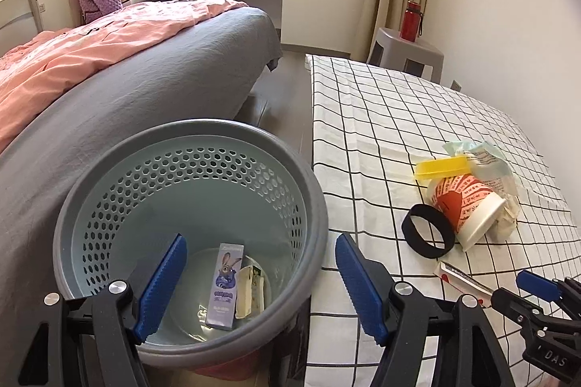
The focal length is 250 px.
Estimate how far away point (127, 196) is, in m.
0.29
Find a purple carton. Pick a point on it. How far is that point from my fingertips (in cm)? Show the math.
Where the fingertips would meet: pixel (260, 244), depth ≈ 13.1 cm
Purple carton: pixel (225, 291), depth ≈ 36.5 cm
Ahead = object depth - fingertip depth = 36.5 - 13.1 = 23.4 cm
Right of the fingertips ≈ -5.6 cm
Down from the fingertips ≈ 14.3 cm
Total distance = sqrt(ahead^2 + right^2 + down^2) = sqrt(23.4^2 + (-5.6)^2 + 14.3^2) = 28.0 cm
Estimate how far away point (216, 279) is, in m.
0.38
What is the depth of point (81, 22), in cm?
116.0
